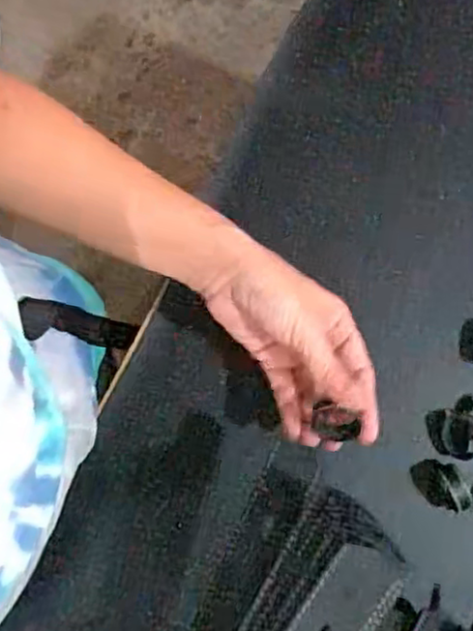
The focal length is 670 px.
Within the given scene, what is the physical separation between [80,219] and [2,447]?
0.146 meters

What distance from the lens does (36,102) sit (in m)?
0.393

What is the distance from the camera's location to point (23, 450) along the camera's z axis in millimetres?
333

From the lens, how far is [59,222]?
41.1 cm

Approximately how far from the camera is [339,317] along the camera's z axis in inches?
17.40

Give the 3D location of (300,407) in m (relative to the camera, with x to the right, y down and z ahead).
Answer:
(0.043, 0.060, 0.453)

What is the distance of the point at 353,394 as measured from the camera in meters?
0.418

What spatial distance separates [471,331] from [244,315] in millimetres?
195

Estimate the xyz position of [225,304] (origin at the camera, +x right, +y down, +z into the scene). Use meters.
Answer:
(-0.007, -0.009, 0.433)

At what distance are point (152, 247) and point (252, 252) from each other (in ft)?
0.204

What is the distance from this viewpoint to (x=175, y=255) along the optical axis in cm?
40.9

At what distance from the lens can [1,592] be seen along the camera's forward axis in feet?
1.167

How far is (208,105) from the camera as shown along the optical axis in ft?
1.835

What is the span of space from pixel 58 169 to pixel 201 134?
20.6 cm

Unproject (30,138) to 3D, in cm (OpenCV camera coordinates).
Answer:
(-12.2, -10.6, 39.1)

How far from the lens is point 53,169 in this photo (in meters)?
0.393
